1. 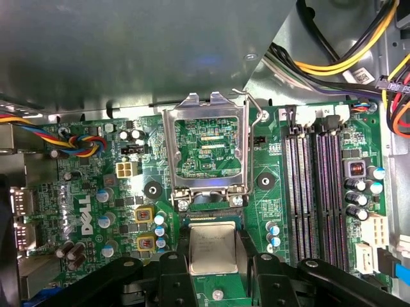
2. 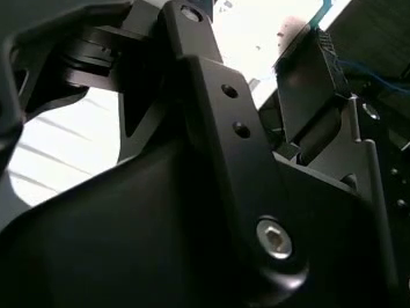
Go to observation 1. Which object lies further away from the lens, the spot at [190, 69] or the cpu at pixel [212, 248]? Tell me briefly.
the cpu at pixel [212, 248]
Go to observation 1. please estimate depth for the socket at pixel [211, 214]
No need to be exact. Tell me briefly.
17 cm from the camera.
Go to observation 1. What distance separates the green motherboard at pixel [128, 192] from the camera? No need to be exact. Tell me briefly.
About 17 cm.
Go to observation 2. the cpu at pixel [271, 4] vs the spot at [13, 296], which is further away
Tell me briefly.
The cpu at pixel [271, 4] is farther.
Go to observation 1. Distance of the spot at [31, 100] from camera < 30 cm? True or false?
true
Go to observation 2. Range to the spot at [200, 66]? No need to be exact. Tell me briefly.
9 cm.
